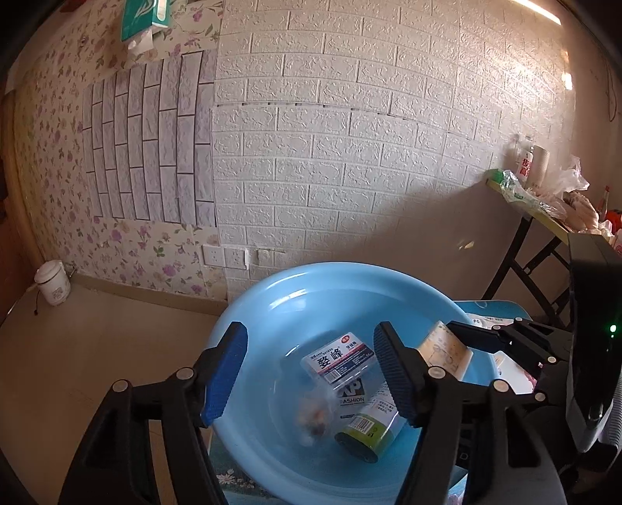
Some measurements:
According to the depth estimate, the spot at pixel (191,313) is 1012mm from the camera.
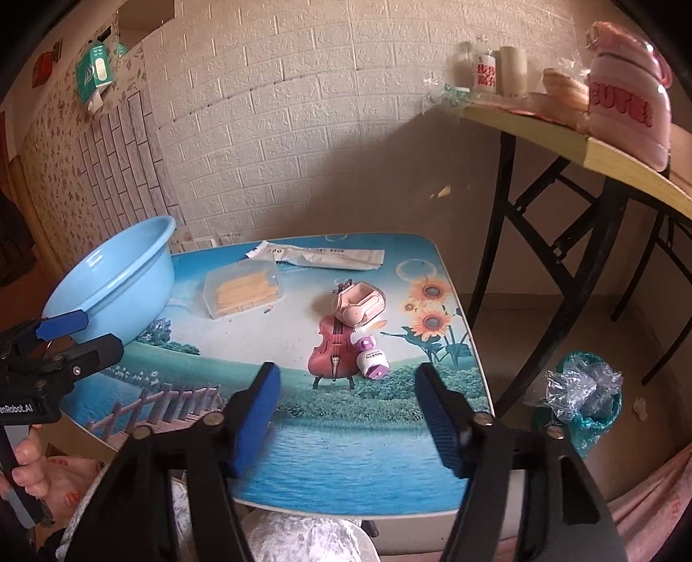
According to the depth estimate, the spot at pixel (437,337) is 229mm from the camera.
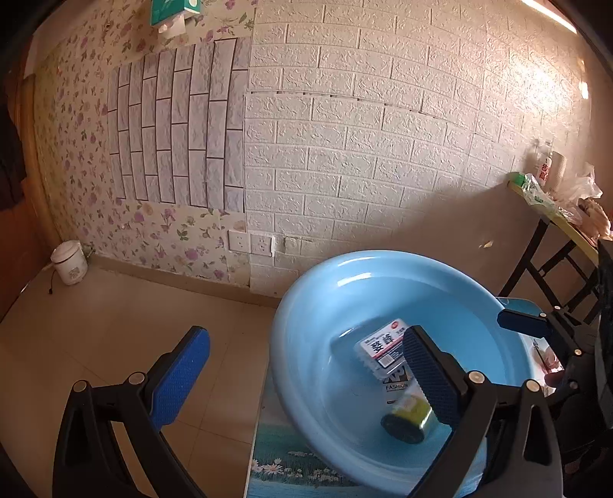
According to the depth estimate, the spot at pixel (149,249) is 937mm from the camera.
